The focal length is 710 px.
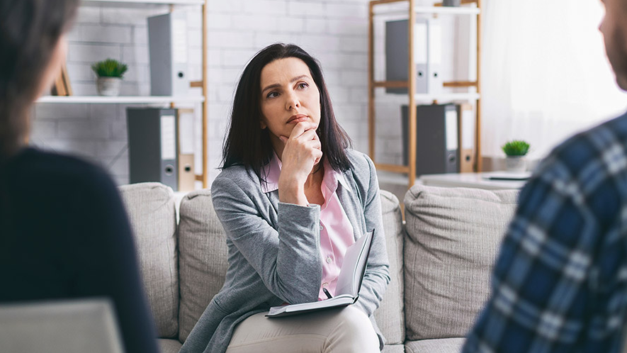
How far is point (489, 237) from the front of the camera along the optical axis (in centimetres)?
220

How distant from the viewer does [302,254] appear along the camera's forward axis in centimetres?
166

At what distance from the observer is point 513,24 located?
3.67m

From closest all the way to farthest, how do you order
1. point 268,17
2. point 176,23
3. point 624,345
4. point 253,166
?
point 624,345 < point 253,166 < point 176,23 < point 268,17

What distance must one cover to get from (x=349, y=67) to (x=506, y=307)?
3187 millimetres

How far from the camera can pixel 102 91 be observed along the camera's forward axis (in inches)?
121

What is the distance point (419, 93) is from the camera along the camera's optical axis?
355 centimetres

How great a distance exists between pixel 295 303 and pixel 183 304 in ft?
1.81

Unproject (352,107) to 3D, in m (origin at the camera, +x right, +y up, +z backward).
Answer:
(0.21, 0.37, -3.84)

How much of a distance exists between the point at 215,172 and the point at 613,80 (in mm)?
1909

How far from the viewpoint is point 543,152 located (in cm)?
351

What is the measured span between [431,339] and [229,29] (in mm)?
1987

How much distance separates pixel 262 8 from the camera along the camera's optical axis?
11.8 feet

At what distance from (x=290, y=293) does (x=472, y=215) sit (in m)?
0.80

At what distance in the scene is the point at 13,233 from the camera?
666mm

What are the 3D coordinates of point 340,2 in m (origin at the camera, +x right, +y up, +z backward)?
(0.14, 0.92, -3.77)

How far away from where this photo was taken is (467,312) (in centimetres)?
216

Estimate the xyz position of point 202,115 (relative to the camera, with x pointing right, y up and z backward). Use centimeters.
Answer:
(-50, 28, -319)

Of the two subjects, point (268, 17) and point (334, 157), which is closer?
point (334, 157)

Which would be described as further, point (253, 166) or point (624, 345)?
point (253, 166)

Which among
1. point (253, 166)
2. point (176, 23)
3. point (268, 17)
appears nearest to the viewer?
point (253, 166)

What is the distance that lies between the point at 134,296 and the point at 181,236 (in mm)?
1487

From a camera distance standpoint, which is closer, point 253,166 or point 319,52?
point 253,166
